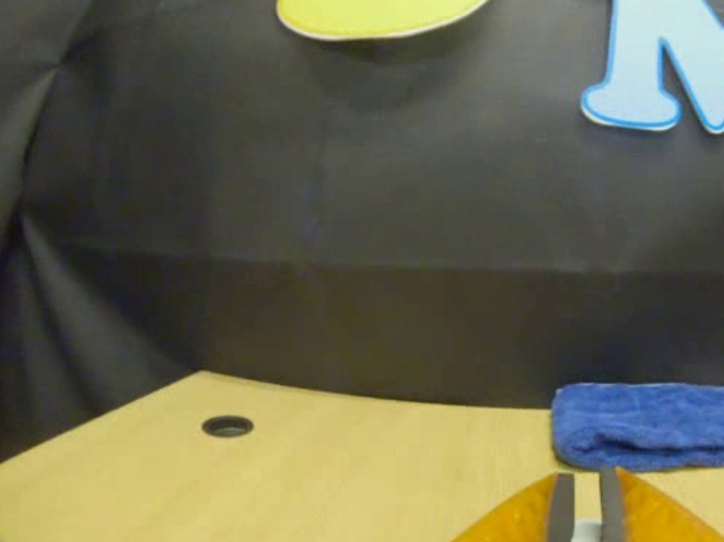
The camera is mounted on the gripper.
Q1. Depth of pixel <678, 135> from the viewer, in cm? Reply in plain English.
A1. Looking through the camera, pixel <678, 135> is about 43.0 cm away.

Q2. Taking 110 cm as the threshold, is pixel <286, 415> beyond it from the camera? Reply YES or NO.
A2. NO

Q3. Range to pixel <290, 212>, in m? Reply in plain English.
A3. Pixel <290, 212> appears at a camera distance of 0.570 m.

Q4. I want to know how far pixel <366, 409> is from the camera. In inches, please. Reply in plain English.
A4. Along the camera's viewing axis, pixel <366, 409> is 21.0 in out.

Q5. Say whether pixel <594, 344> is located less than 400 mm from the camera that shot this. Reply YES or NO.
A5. NO

